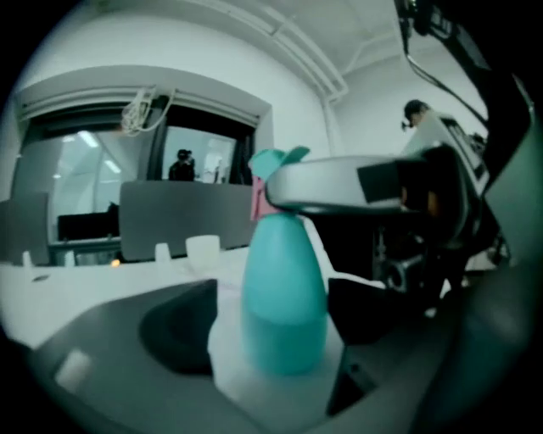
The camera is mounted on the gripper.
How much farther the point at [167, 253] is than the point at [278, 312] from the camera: 10.2 in.
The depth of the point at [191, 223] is 14.5 in.
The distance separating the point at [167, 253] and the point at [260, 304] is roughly 16.2 in.
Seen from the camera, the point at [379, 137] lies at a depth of 49.4 in.
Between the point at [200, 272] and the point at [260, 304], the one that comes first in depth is the point at [260, 304].
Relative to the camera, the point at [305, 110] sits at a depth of 46.0 in.
